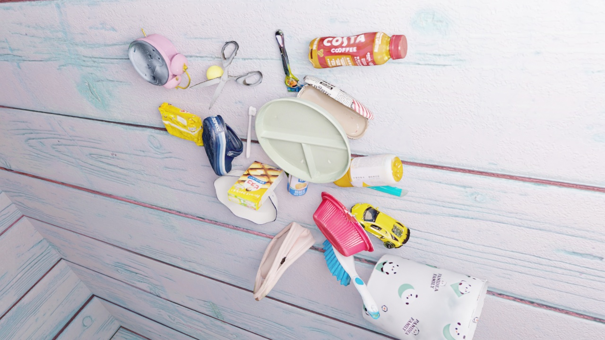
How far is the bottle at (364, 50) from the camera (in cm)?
77.7
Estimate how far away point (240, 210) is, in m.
1.234
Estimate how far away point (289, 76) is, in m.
0.881
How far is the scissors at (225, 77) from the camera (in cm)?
96.5
